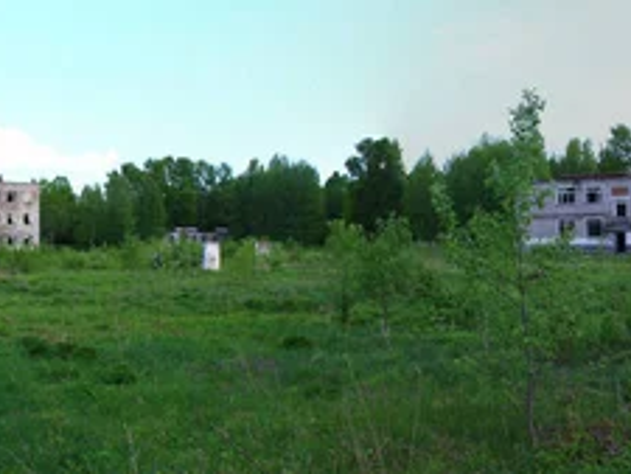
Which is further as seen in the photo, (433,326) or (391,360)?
(433,326)

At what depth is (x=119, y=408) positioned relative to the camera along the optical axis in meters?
11.2

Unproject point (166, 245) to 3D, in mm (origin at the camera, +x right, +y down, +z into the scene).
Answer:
(-8217, 467, 54992)

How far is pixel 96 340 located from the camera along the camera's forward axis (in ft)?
55.7

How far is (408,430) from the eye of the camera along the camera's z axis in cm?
1002

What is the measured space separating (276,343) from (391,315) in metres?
5.10

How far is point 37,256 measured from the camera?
49.8 metres

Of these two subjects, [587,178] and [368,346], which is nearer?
[368,346]

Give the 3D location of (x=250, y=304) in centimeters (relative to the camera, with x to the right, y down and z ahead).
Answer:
(-161, 166, 2487)

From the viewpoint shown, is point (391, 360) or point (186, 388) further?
point (391, 360)

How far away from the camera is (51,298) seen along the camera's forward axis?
2693 centimetres

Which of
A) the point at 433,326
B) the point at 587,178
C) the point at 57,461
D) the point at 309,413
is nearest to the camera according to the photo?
the point at 57,461

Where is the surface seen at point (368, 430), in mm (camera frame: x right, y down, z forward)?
(493, 1887, 10014)

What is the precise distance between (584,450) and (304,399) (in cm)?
354

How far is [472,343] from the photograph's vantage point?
54.3ft

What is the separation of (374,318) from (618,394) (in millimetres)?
10095

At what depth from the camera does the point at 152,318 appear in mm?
21486

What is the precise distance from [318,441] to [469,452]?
134 cm

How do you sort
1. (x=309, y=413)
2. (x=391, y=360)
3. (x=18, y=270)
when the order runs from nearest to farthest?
(x=309, y=413), (x=391, y=360), (x=18, y=270)

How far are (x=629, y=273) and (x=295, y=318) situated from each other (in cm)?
1654

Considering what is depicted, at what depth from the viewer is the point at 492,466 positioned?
879 centimetres

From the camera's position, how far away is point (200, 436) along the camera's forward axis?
969 cm

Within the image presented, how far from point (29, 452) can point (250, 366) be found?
560 cm
